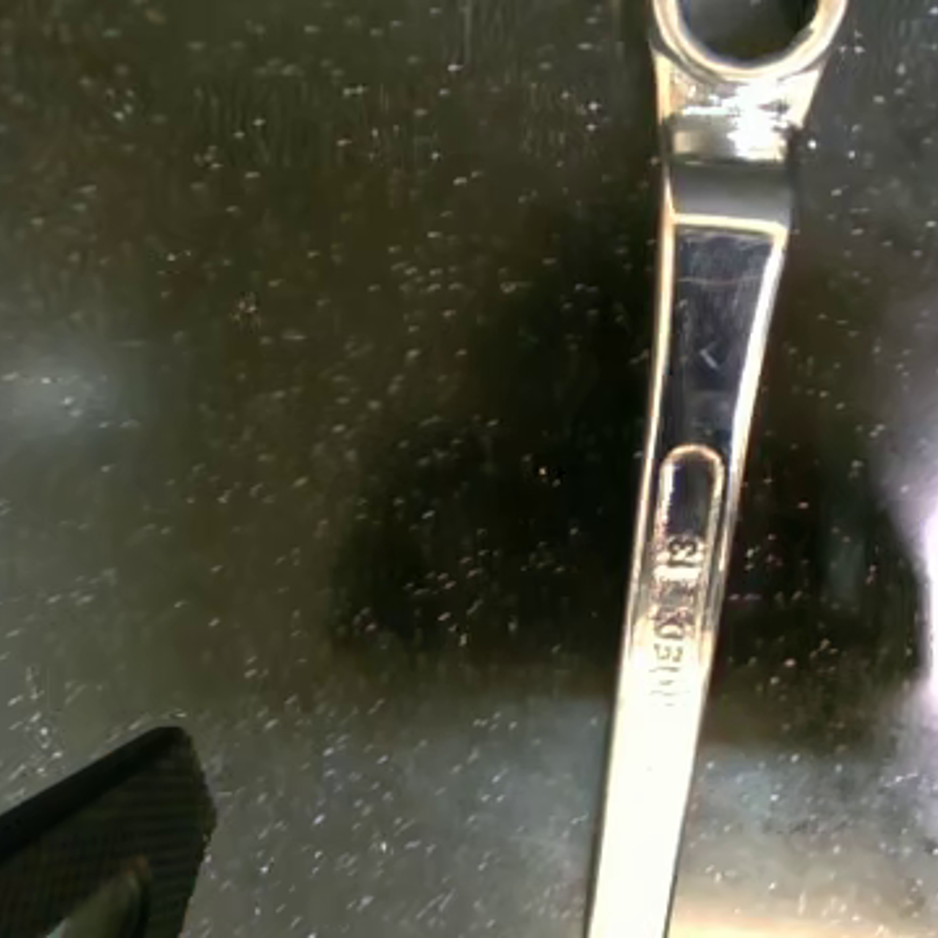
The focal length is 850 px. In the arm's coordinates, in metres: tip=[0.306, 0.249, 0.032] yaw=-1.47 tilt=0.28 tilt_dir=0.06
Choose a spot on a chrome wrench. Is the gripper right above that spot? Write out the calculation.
Chrome wrench: at (730, 102)
Going straight down, the gripper lands at: (600, 702)
Error right in the picture: about 0.016 m
Error up in the picture: about 0.078 m
Picture right, in the arm's axes = (cos(yaw), sin(yaw)) = (cos(-1.47), sin(-1.47)) = (0.101, -0.995)
Picture up, in the arm's axes = (-sin(yaw), cos(yaw)) = (0.995, 0.101)
Move = error right * picture right + error up * picture up = 0.016 * (0.101, -0.995) + 0.078 * (0.995, 0.101) = (0.079, -0.008) m
Goal = tip + move = (0.306, 0.249) + (0.079, -0.008) = (0.385, 0.241) m
Distance to move = sqrt(0.079^2 + (-0.008)^2) = 0.079 m
Lined up (within 0.02 m)? 0.079 >= 0.02, so no
